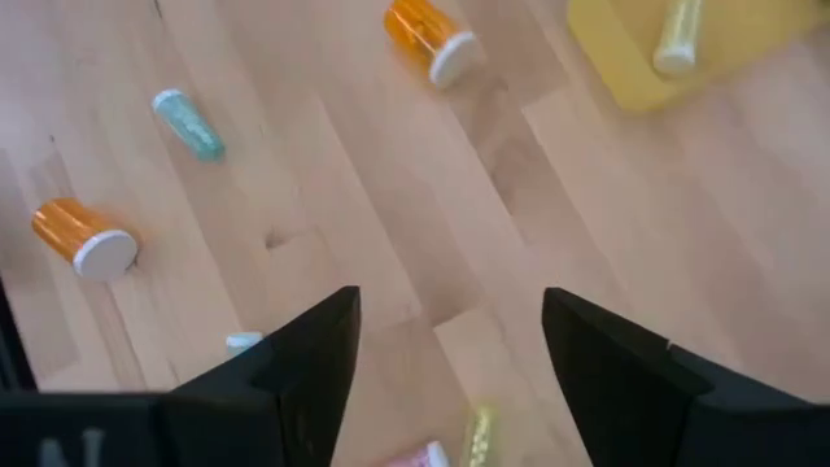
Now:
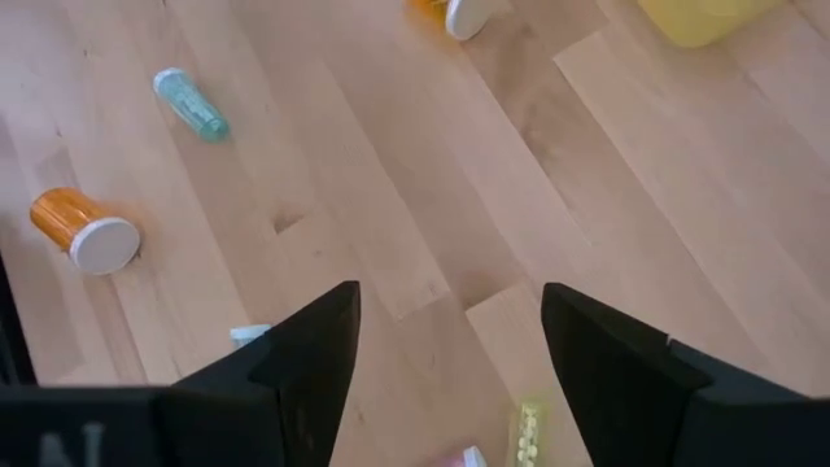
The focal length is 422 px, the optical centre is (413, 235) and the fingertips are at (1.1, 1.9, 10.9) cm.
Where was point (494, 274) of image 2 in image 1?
[459, 297]
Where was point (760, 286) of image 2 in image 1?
[671, 312]
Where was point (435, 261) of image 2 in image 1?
[410, 282]
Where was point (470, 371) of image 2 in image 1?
[435, 379]
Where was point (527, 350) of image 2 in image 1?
[485, 364]
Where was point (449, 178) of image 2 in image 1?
[425, 210]
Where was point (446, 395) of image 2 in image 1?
[415, 398]
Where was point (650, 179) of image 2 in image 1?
[592, 220]
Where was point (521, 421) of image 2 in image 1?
[476, 422]
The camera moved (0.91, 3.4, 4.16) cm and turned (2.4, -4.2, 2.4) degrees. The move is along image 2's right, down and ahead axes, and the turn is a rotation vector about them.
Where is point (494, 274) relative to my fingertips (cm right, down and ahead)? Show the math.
Same point in image 1: (459, 297)
Lens distortion: small
Without the rotation = (459, 297) rotated by (-2.4, 4.2, -2.4) degrees = (494, 313)
Shift in y = 313 − 274 = 39 px
Pixels from centre = 313 − 235 = 78 px
Depth = (focal length × move down − pixels from centre × move ahead) / shift = (422 × 3.4 − 78 × 4.16) / 39 = (1434.8 − 324.48) / 39 = 1110.32 / 39 = 28.5 cm
Right of the camera = (x − centre x) × depth / focal length = (494 − 413) × 28.5 / 422 = 5.5 cm
Down from the camera = (y − centre y) × depth / focal length = (274 − 235) × 28.5 / 422 = 2.6 cm
From the fingertips = (right, down, depth) − fingertips = (5.5, 2.6, 28.5) − (1.1, 1.9, 10.9) = (4.4, 0.7, 17.6) cm
Is that point where the fingertips would close? no
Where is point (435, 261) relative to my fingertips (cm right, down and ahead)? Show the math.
Same point in image 1: (410, 282)
Lens distortion: small
Without the rotation = (410, 282) rotated by (-2.4, 4.2, -2.4) degrees = (443, 300)
Shift in y = 300 − 261 = 39 px
Pixels from centre = 300 − 235 = 65 px
Depth = (focal length × move down − pixels from centre × move ahead) / shift = (422 × 3.4 − 65 × 4.16) / 39 = (1434.8 − 270.4) / 39 = 1164.4 / 39 = 29.9 cm
Right of the camera = (x − centre x) × depth / focal length = (435 − 413) × 29.9 / 422 = 1.6 cm
Down from the camera = (y − centre y) × depth / focal length = (261 − 235) × 29.9 / 422 = 1.8 cm
From the fingertips = (right, down, depth) − fingertips = (1.6, 1.8, 29.9) − (1.1, 1.9, 10.9) = (0.5, -0.1, 19.0) cm
Is that point where the fingertips would close? no
